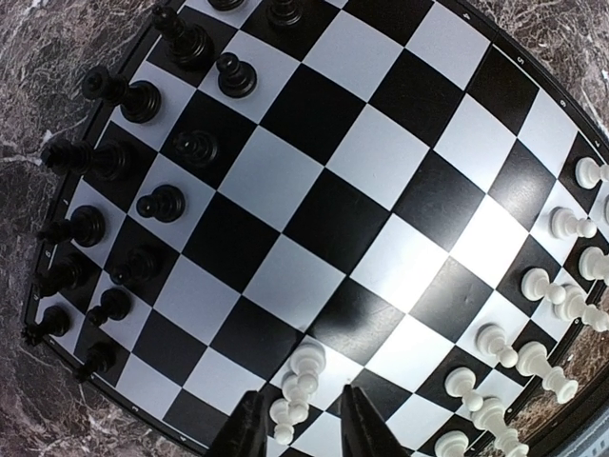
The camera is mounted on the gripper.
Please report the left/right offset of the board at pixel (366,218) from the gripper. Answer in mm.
25 millimeters to the right.
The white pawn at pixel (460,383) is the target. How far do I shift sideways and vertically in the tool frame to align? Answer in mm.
76 millimeters to the right and 34 millimeters down.
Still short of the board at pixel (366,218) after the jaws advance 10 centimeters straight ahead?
No.
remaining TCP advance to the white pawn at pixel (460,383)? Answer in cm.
2.9 centimeters.
